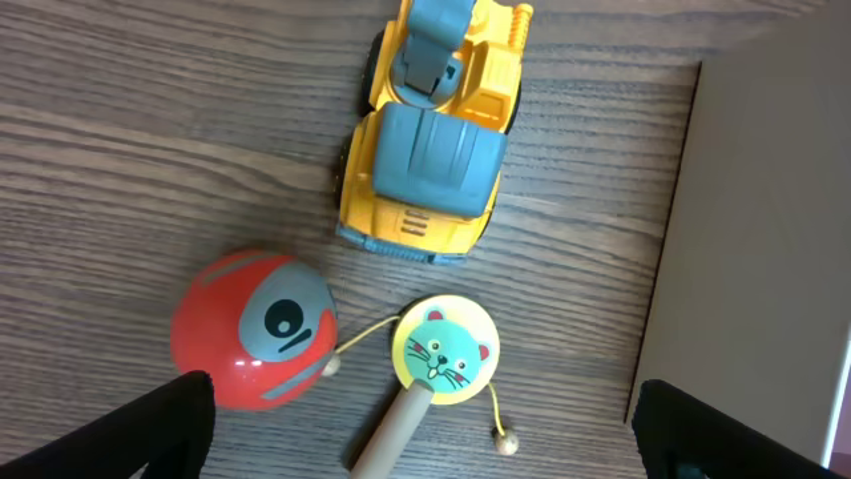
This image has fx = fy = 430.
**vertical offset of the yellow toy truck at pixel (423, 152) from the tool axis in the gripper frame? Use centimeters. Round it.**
4 up

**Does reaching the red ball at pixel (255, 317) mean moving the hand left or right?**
left

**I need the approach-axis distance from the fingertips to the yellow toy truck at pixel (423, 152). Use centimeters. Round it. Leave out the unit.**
6

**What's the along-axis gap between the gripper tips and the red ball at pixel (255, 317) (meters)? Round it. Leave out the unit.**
0.04

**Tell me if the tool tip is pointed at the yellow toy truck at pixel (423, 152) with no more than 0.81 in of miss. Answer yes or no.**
No.

